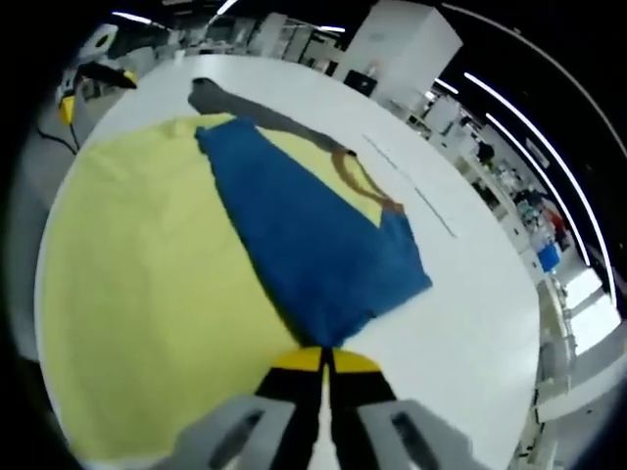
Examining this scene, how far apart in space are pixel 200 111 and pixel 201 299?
12.88 inches

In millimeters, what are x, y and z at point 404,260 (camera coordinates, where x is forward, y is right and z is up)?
(204, 85, -9)

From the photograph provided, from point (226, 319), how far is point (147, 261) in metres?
0.075

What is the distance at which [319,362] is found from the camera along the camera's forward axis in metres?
0.093

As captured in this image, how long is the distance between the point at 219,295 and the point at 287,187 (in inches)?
4.97

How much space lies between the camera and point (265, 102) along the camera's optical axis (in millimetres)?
341

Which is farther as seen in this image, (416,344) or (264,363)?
(416,344)

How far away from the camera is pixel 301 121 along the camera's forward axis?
0.328 meters

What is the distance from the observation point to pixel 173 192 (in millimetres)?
145

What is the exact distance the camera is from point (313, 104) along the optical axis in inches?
17.37

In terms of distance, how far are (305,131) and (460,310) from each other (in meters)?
0.352

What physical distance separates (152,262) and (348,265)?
0.155m

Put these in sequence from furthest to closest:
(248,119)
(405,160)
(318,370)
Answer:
1. (405,160)
2. (248,119)
3. (318,370)

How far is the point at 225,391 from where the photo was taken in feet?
0.296

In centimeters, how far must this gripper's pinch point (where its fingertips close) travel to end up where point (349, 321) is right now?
1.5

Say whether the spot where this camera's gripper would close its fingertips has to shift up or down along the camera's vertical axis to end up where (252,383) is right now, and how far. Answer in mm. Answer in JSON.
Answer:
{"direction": "down", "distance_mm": 22}

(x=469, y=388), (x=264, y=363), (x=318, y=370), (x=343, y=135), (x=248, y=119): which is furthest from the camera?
(x=343, y=135)

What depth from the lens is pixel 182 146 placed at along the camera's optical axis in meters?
0.179

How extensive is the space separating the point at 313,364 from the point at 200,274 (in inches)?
3.73

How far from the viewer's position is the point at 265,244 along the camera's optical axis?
155 millimetres

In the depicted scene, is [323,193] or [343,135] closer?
[323,193]

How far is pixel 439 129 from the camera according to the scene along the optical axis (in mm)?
1727

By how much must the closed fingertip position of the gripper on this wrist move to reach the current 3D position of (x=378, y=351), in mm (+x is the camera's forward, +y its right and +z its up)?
(17, 32, -22)

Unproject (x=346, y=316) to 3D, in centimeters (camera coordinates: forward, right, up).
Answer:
(14.1, 1.7, -4.6)

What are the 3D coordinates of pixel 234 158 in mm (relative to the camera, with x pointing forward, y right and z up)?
(194, -97, 104)

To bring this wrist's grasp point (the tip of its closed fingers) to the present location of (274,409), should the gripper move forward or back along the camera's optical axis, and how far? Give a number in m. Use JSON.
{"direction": "back", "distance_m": 0.075}

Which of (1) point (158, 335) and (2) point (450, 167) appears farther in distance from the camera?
(2) point (450, 167)
